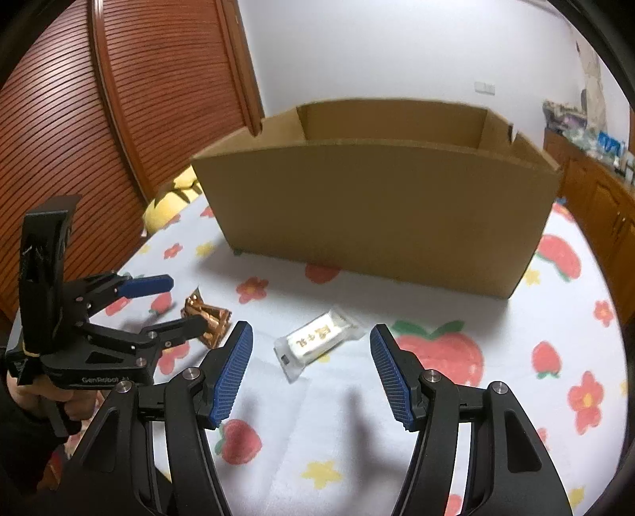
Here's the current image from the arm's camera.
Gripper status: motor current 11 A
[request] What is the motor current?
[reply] The motor current is 11 A.
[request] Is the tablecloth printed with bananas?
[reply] No, the tablecloth is printed with strawberries, flowers and other small shapes.
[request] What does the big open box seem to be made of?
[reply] Cardboard
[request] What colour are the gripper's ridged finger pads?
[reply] Blue
[request] Which one's further back, the spot at [301, 255] or the white wrapped bar at pixel [317, 337]?
[reply] The spot at [301, 255].
